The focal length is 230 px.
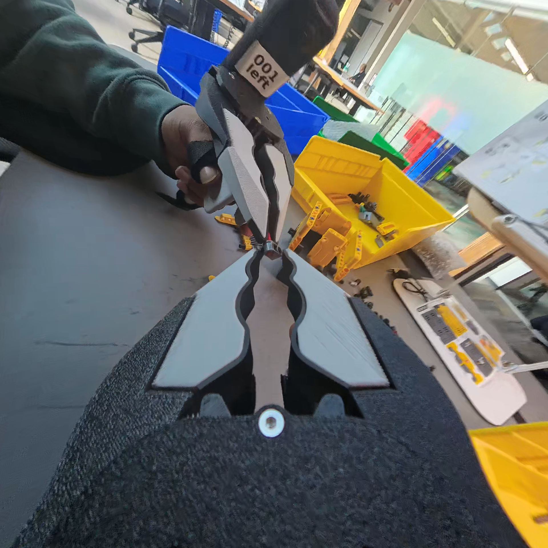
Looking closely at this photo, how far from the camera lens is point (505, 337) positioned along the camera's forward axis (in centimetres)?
219.5

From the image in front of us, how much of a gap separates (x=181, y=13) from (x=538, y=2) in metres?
4.270

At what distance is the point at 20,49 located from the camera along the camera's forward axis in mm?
207

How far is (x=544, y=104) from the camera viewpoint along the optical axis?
29.4 cm

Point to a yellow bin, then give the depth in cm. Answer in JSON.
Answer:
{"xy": [415, 204], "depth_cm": 51.3}

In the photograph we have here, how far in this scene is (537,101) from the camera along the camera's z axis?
301.7 cm

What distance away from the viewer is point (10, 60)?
8.27 inches

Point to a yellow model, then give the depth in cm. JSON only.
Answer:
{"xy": [326, 240], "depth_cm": 24.6}

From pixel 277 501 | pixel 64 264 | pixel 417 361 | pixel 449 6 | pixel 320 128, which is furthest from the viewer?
pixel 449 6

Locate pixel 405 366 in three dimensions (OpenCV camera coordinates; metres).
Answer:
(0.039, 0.027, 0.068)

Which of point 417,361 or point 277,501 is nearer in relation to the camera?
point 277,501

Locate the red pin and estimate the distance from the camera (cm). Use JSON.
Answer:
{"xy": [269, 236], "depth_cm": 15.3}

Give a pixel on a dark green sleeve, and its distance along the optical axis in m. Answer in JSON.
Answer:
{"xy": [89, 89], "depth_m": 0.219}

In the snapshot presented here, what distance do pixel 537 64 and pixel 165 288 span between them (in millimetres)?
5514

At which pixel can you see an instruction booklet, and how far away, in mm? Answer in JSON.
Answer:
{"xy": [459, 350], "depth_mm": 345}

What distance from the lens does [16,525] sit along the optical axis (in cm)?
10.4

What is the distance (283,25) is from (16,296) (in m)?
0.262

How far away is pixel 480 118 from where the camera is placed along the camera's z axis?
346.2 centimetres

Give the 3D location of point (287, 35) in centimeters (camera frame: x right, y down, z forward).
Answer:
(1.0, -17.6, 16.9)

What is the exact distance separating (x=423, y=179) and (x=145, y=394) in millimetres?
5587

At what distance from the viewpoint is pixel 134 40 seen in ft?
7.722

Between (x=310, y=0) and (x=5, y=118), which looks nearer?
(x=310, y=0)
